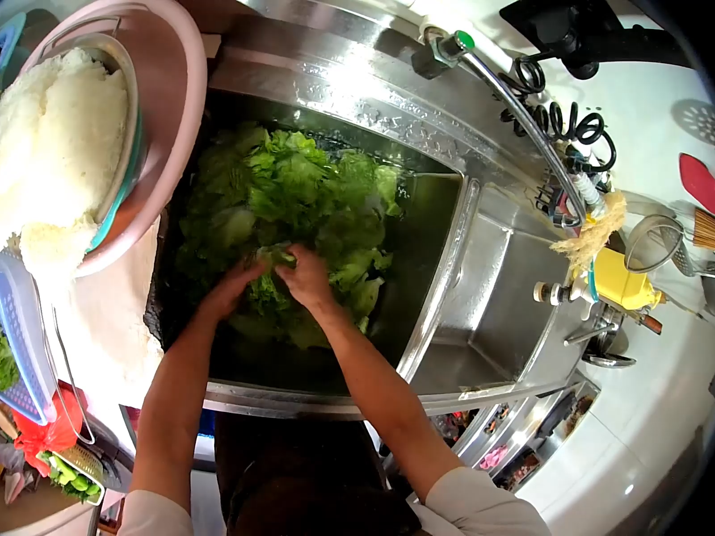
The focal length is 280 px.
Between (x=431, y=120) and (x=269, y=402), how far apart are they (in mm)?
546

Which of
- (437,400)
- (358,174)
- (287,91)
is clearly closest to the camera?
(287,91)

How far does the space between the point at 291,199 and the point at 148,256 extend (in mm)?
291

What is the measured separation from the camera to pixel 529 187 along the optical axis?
1.554 feet

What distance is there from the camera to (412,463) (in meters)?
0.281

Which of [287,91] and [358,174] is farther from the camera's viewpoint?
[358,174]

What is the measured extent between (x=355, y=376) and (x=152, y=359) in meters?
0.336

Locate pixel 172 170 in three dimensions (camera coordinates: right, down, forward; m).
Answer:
(-0.153, -0.084, 0.182)

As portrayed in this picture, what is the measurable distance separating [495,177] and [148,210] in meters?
0.527

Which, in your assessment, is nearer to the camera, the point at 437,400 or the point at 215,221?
the point at 215,221

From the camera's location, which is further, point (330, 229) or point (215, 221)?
point (330, 229)

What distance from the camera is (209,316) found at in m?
0.403

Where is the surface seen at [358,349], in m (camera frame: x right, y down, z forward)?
(0.002, 0.128, 0.420)

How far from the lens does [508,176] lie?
1.490 ft

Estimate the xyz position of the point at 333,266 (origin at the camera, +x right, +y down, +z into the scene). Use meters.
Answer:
(-0.052, -0.002, 0.588)

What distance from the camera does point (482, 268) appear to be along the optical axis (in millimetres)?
882

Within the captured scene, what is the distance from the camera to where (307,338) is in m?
0.606

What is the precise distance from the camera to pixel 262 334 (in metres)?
0.557

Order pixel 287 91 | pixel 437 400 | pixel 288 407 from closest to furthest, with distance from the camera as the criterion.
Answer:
pixel 287 91, pixel 288 407, pixel 437 400

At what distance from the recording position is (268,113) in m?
0.446

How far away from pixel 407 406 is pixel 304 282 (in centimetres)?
26.3

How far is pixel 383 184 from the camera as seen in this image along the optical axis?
58.7 centimetres

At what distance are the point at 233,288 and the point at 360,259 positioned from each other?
10.91 inches
